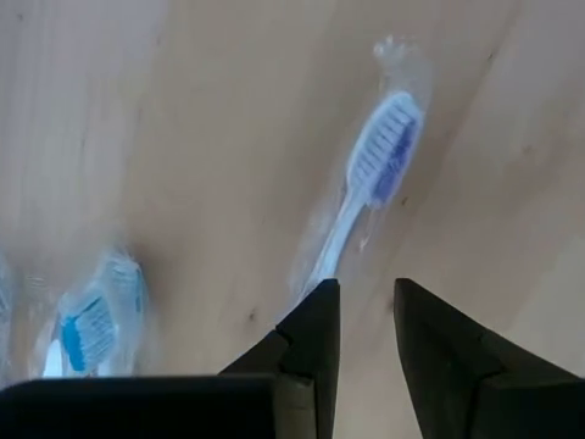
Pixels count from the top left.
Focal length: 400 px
Operator: Along the approach direction, how far must the gripper still advance to reach the toothbrush at (382, 153) in meters?
Robot: 0.019 m
Operator: What's the lateral misalignment of the toothbrush at (382, 153) relative to the jaws in meters?
Robot: 0.006 m to the right
Operator: Where does the toothbrush at (382, 153) lie vertically with respect to the gripper's line of approach, according to the wrist camera in meters?
Robot: 0.035 m up
